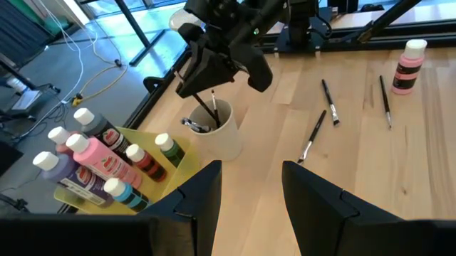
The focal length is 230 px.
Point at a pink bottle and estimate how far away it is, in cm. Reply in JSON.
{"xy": [94, 156], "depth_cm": 39.2}
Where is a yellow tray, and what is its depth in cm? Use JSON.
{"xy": [155, 189], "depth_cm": 47.1}
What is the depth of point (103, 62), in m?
3.175
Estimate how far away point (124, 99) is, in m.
2.393
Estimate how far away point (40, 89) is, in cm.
298.3
